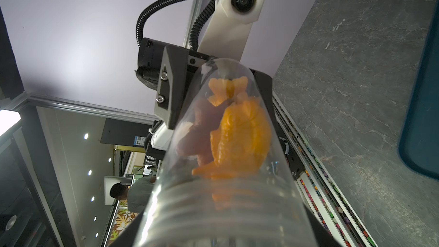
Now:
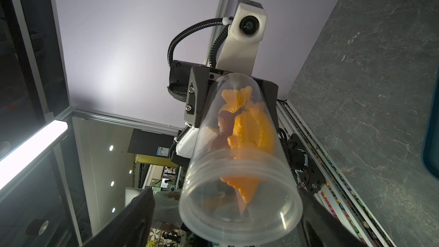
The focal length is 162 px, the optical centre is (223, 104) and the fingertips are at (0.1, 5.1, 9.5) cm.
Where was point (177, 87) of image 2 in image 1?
[148, 72]
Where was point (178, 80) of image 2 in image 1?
[150, 63]
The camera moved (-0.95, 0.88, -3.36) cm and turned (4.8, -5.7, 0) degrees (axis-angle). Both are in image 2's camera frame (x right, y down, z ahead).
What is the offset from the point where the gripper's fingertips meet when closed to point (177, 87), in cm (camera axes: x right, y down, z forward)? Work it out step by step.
Same point in image 1: (148, 72)
Lens distortion: small
With the camera's turn undone = (148, 72) rotated by (-4.8, 5.7, 0) degrees = (168, 87)
Disparity in x = 168 - 177 = -9 px, too small to triangulate
Estimated depth ≈ 26.0 cm
Right of the camera = (x - centre x) * depth / focal length = (177 - 223) * 26.0 / 162 = -7.4 cm
Down from the camera = (y - centre y) * depth / focal length = (87 - 104) * 26.0 / 162 = -2.7 cm
From the fingertips = (right, down, depth) - fingertips = (-7.4, -2.7, 26.0) - (0.1, 5.1, 9.5) = (-7.5, -7.8, 16.5) cm
Between the fingers? no
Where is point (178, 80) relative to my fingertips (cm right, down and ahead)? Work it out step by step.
Same point in image 1: (150, 63)
Lens distortion: small
With the camera's turn undone = (150, 63) rotated by (-4.8, 5.7, 0) degrees = (170, 78)
Disparity in x = 170 - 178 = -8 px, too small to triangulate
Estimated depth ≈ 26.4 cm
Right of the camera ≈ -7.2 cm
Down from the camera ≈ -3.7 cm
From the fingertips = (right, down, depth) - fingertips = (-7.2, -3.7, 26.4) - (0.1, 5.1, 9.5) = (-7.3, -8.8, 16.9) cm
Between the fingers? no
